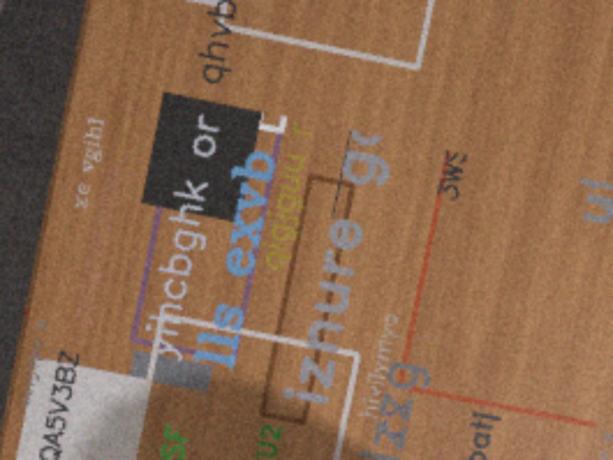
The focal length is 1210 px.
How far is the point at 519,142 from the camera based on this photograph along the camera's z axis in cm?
42.8

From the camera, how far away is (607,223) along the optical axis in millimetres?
432

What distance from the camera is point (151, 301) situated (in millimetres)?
410

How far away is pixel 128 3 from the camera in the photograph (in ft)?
1.347

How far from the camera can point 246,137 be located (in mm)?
415

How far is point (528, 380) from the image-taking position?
0.427 m

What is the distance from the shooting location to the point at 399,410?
42.1 cm

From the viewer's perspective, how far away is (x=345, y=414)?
0.419 m
